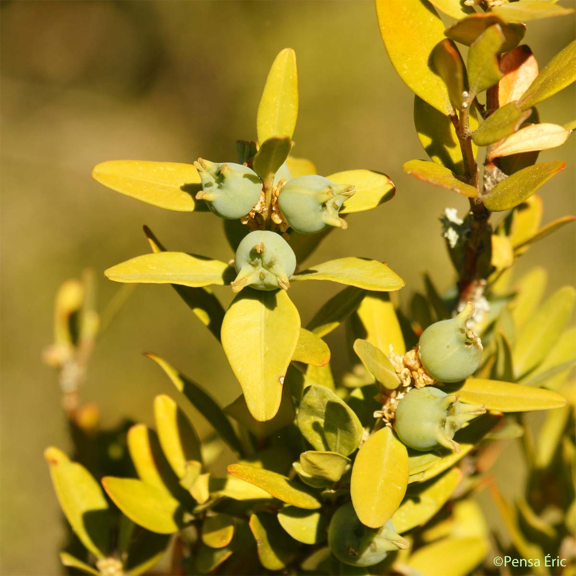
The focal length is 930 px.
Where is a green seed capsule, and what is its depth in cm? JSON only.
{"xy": [432, 418], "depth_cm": 10.7}
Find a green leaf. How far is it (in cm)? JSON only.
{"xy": [261, 346], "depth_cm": 10.6}
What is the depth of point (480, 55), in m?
0.104
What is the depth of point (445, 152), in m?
0.120
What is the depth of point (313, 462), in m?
0.110
